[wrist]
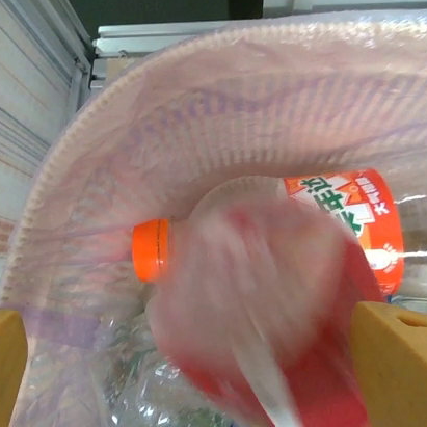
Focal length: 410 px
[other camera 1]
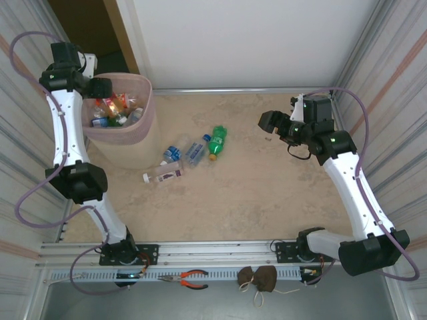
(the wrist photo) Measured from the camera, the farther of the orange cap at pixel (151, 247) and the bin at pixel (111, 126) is the orange cap.
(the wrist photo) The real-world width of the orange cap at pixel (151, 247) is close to sixteen millimetres.
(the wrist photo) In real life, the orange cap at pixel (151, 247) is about twenty-eight millimetres long.
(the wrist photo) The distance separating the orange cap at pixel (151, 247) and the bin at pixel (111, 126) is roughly seventy millimetres.
